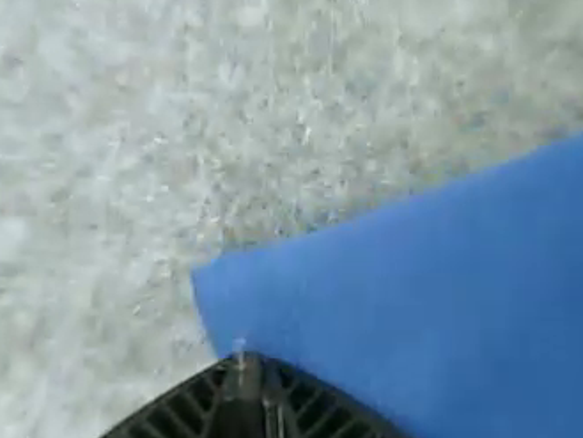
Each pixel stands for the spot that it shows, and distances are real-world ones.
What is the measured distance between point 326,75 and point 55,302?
0.199 ft

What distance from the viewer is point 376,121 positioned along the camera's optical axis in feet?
0.46

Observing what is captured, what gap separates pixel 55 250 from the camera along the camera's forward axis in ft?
0.45

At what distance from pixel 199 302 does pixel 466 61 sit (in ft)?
0.21

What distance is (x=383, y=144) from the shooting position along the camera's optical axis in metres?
0.14

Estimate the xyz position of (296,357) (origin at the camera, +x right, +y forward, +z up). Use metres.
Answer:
(0.001, 0.129, -0.022)

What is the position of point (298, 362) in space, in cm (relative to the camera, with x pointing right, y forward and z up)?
(0.1, 12.9, -2.3)

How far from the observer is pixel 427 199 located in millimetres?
133

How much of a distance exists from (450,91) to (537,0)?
0.02m

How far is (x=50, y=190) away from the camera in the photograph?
0.452 feet

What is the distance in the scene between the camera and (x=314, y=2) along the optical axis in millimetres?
142

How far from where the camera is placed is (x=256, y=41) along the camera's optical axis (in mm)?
141

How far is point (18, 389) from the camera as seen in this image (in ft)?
0.44

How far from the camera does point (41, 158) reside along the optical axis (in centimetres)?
13.8

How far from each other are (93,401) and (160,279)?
0.02 m

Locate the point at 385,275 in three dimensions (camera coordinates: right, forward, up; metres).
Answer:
(0.015, 0.131, -0.009)

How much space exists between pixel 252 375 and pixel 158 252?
0.03 meters

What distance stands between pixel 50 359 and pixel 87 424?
0.041 ft
